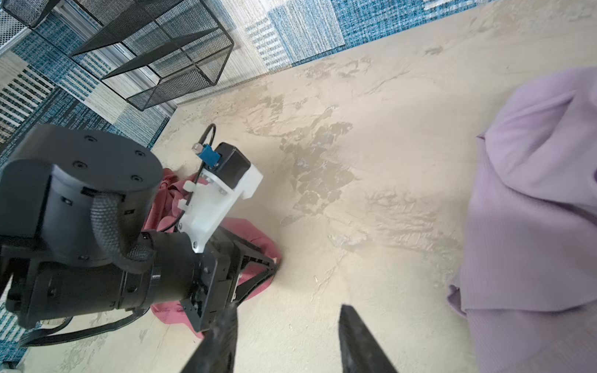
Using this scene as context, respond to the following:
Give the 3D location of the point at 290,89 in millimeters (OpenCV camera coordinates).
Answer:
(-18, -184, 498)

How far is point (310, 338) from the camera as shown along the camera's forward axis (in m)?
0.253

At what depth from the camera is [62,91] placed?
61.4 centimetres

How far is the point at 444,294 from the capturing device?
0.718 ft

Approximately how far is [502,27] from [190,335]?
546 millimetres

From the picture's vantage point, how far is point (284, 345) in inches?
10.34

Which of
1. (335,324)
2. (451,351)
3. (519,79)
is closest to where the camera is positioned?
(451,351)

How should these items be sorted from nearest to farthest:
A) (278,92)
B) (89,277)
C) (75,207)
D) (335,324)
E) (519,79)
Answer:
1. (75,207)
2. (89,277)
3. (335,324)
4. (519,79)
5. (278,92)

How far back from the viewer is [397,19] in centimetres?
43.4

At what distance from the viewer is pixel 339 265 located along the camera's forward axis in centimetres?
27.5

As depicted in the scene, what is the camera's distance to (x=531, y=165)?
16.5 cm

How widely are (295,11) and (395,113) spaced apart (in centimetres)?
29.5

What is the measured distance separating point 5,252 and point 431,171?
0.337 m

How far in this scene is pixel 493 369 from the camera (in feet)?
0.503

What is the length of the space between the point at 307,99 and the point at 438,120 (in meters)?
0.226

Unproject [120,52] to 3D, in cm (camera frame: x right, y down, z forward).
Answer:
(-49.7, -35.0, 66.3)

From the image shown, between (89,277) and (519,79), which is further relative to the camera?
(519,79)

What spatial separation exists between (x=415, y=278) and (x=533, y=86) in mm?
182

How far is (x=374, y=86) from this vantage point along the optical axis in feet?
1.259

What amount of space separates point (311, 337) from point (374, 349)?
20.6 cm

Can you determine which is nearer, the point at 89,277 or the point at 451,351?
the point at 89,277

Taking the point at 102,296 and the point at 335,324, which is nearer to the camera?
the point at 102,296

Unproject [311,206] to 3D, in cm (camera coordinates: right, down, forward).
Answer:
(1.7, 2.4, 33.1)
